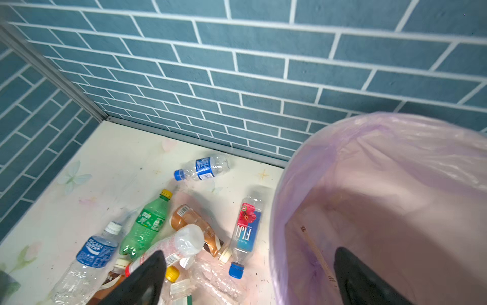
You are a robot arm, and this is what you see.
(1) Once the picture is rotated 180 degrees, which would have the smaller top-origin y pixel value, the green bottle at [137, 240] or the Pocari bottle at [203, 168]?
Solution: the green bottle
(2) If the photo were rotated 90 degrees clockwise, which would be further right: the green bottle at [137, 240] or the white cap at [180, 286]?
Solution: the green bottle
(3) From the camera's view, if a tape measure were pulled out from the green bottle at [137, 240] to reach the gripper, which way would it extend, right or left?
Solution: right
